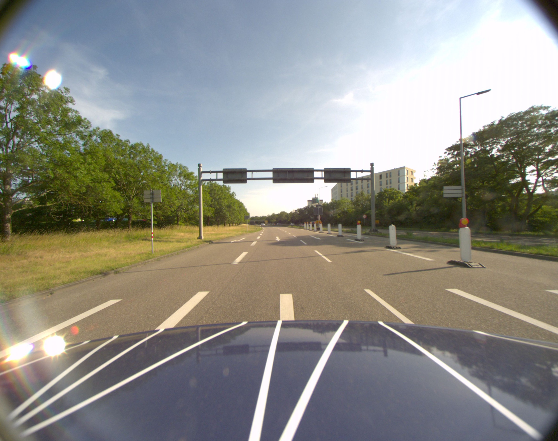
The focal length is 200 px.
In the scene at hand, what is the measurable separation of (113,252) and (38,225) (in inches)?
837

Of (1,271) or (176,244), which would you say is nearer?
(1,271)

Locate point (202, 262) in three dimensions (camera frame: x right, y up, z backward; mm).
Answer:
(-3435, -1768, -8704)

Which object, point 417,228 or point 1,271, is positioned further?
point 417,228

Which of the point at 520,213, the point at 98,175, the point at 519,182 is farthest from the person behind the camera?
the point at 520,213

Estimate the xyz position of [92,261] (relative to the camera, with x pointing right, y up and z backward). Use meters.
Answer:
(-8.86, -1.81, -9.26)

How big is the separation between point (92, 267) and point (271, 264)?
7.04 meters

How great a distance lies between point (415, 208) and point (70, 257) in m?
44.9

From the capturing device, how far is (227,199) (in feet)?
159

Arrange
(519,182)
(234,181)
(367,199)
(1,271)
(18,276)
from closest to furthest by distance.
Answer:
(18,276), (1,271), (234,181), (519,182), (367,199)

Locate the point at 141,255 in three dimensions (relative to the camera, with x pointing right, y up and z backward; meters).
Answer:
(-7.19, -1.70, -10.21)

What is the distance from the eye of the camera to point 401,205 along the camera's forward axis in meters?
36.7

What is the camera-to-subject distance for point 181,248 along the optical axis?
12692 millimetres

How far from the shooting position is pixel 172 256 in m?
10.2

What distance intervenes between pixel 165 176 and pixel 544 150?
3948 cm

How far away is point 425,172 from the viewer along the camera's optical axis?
4058 centimetres

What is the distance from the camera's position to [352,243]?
13863 mm

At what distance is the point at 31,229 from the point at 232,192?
127ft

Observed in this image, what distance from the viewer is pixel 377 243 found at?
13.5 meters

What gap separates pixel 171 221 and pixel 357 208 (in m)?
42.8

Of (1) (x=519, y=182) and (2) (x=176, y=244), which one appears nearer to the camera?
(2) (x=176, y=244)

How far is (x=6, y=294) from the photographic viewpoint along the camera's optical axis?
500 cm

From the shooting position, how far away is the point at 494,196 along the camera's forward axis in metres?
19.2
